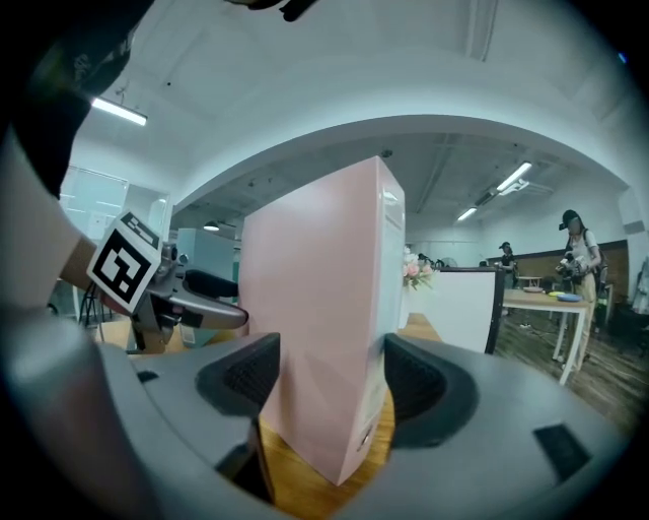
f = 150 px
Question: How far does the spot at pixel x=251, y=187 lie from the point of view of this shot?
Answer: approximately 391.3 cm

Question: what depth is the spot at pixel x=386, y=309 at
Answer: approximately 8.7 cm

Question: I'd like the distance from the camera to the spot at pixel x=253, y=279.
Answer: approximately 14.5 cm

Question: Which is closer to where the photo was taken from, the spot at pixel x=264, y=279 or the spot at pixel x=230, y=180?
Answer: the spot at pixel x=264, y=279

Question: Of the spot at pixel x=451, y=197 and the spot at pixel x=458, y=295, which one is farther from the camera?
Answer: the spot at pixel x=451, y=197

